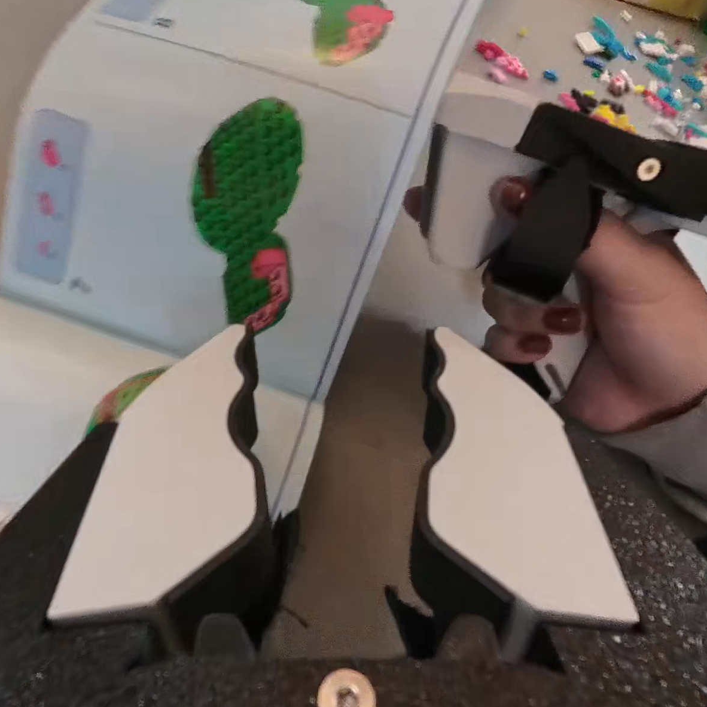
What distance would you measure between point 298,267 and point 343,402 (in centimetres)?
6.0

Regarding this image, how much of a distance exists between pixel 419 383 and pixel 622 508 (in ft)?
0.459

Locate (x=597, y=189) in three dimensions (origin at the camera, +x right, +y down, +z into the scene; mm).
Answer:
(77, -52, 158)

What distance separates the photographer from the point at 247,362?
0.121 meters

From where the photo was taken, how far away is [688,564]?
0.068 metres

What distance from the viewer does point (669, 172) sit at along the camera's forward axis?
0.142 metres

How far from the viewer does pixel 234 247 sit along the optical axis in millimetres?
165

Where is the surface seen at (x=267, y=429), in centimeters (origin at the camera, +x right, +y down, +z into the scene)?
(-3.3, 2.8, 17.7)

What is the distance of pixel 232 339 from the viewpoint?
0.117 meters

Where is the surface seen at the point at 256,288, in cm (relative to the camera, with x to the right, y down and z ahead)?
(-3.5, -2.3, 16.9)

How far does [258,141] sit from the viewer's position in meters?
0.157

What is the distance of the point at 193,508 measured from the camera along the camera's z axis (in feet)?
0.240

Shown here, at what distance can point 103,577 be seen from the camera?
0.207 feet

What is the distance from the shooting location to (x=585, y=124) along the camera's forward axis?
143 mm
